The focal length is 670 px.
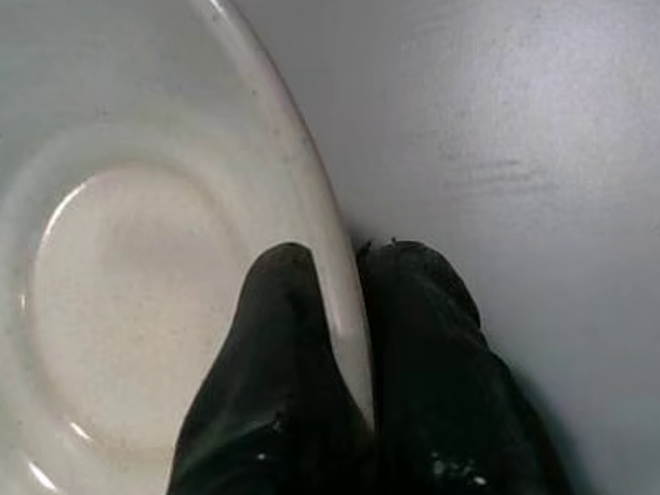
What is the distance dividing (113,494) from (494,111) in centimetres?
10.7

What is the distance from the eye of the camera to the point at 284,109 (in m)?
0.07

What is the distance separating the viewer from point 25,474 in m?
0.15

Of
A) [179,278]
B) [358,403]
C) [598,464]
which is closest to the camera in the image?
[358,403]

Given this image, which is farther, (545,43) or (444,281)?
(545,43)

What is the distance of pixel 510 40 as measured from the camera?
109 millimetres

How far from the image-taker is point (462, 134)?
111 millimetres

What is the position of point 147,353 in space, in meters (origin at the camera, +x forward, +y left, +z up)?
(0.134, 0.037, -0.021)

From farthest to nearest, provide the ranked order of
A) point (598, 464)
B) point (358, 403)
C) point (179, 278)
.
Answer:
point (179, 278) > point (598, 464) > point (358, 403)

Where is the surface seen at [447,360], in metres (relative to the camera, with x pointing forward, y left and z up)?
(0.068, -0.012, -0.011)

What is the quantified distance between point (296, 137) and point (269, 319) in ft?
0.06

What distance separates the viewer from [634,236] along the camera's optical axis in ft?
0.32

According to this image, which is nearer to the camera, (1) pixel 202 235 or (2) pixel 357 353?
(2) pixel 357 353

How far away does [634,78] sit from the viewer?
10.0 centimetres

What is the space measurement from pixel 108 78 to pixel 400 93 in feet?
0.18

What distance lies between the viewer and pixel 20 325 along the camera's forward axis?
0.15m

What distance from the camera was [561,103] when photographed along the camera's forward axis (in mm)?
104

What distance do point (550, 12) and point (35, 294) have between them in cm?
12.0

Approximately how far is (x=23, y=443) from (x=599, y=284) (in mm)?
124

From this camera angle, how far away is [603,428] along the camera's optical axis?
0.321ft

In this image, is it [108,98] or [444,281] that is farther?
[108,98]

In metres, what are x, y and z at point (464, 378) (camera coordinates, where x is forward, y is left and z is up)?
(0.066, -0.013, -0.013)

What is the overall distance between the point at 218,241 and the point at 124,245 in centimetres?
2.4
